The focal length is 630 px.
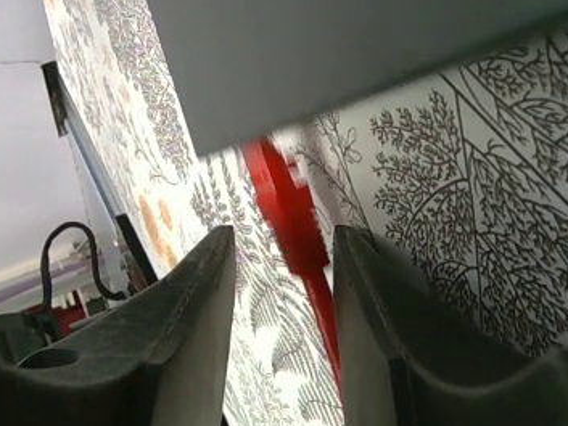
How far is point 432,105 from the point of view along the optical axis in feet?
0.349

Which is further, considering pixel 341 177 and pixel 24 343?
pixel 24 343

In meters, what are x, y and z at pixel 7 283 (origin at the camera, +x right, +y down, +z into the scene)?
(-0.336, 0.085, 0.777)

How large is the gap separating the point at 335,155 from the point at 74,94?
0.427 m

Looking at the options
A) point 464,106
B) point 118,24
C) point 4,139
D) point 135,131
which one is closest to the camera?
point 464,106

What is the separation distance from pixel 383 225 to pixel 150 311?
5.9 centimetres

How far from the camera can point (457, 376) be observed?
66 millimetres

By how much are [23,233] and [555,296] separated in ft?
2.426

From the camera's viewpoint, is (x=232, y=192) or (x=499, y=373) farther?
(x=232, y=192)

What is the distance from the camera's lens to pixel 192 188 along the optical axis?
0.271 meters

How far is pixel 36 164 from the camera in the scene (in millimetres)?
690

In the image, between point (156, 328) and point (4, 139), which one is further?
point (4, 139)

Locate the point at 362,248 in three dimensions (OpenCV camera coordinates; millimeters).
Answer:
(16, 7, 126)

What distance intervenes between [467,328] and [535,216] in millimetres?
21

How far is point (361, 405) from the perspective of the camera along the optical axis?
10.0cm

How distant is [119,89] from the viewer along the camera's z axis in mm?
342

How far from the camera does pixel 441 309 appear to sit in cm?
9.5

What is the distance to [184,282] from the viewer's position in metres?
0.106

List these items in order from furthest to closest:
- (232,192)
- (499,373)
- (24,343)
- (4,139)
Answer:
(4,139) > (24,343) > (232,192) > (499,373)

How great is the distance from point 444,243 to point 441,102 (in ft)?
0.091

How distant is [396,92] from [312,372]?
0.120 metres

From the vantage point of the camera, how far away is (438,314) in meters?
0.093

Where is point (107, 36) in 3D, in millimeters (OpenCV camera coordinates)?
(-94, -94, 329)
